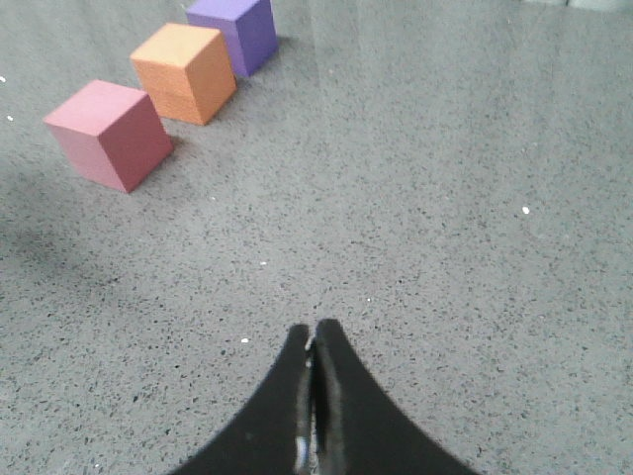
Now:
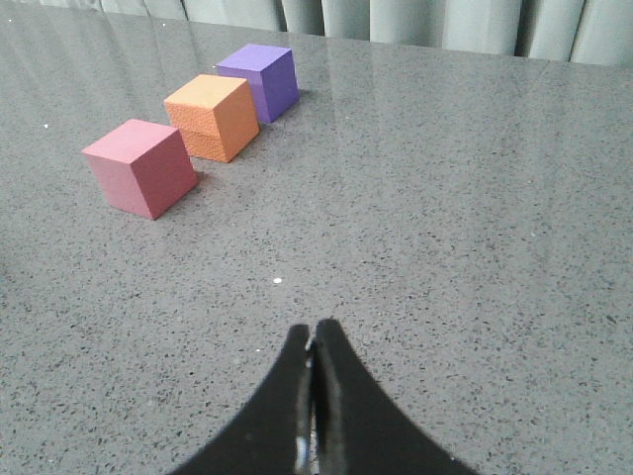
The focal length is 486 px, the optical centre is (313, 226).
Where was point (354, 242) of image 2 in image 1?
[341, 220]
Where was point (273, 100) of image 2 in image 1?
[250, 52]
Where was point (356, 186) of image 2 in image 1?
[342, 154]
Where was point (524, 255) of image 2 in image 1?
[516, 234]
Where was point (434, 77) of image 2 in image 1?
[424, 23]
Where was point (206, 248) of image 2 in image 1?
[185, 226]
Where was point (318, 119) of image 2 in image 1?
[300, 72]
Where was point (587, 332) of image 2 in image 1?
[578, 319]
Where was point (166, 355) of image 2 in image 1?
[150, 347]
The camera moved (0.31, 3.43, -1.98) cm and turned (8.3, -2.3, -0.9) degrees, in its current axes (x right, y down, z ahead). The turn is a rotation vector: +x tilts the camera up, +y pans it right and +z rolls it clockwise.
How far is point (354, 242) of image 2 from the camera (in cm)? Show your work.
In image 1: (341, 220)
Lens distortion: small
With the camera's turn undone = (341, 220) rotated by (-8.3, 2.3, 0.9) degrees = (361, 291)
Shift in y = 291 - 242 = 49 px
Pixels from centre = 291 - 226 = 65 px
Depth = (focal length · move down - pixels from centre · move ahead) / shift = (486 · 3.43 - 65 · (-1.98)) / 49 = (1666.98 - (-128.7)) / 49 = 1795.68 / 49 = 36.6 cm
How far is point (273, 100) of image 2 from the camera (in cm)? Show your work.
In image 1: (250, 52)
Lens distortion: small
With the camera's turn undone = (250, 52) rotated by (-8.3, 2.3, 0.9) degrees = (274, 128)
Shift in y = 128 - 100 = 28 px
Pixels from centre = 128 - 226 = -98 px
Depth = (focal length · move down - pixels from centre · move ahead) / shift = (486 · 3.43 - (-98) · (-1.98)) / 28 = (1666.98 - 194.04) / 28 = 1472.94 / 28 = 52.6 cm
